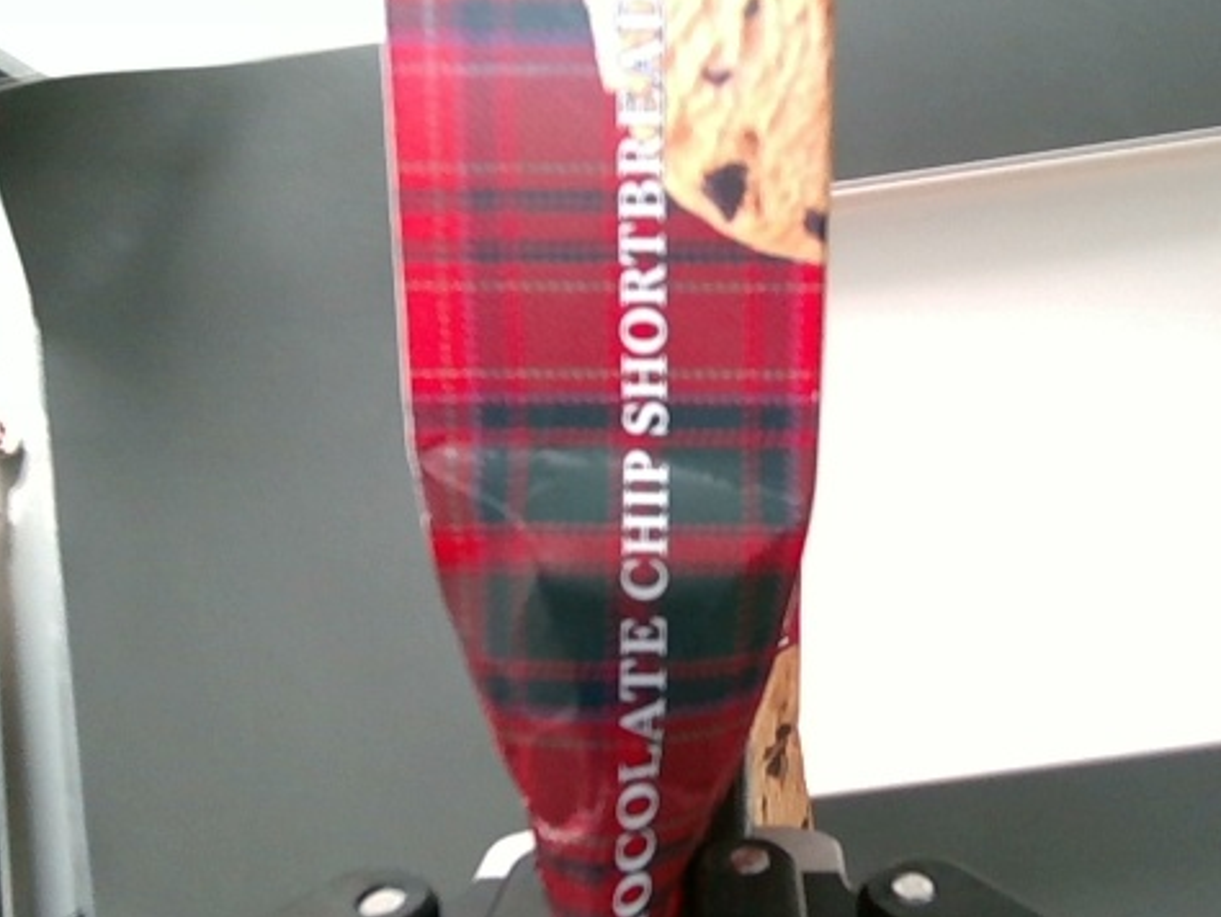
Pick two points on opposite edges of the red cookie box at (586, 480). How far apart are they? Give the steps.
Real size ~ 3.2 cm
Edge pixels: (418, 483), (815, 476)
Apparent size = sqrt((815 - 418)**2 + (483 - 476)**2) = 397 px
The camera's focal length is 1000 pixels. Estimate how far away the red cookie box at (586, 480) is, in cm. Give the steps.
Depth = focal length * real size / apparent size = 1000 * 3.2 / 397 = 8.1 cm
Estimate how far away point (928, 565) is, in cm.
48.4
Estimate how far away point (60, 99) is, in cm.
50.7
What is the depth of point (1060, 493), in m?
0.483
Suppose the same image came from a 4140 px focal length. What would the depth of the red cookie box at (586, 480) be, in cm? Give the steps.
Depth = focal length * real size / apparent size = 4140 * 3.2 / 397 = 33.4 cm
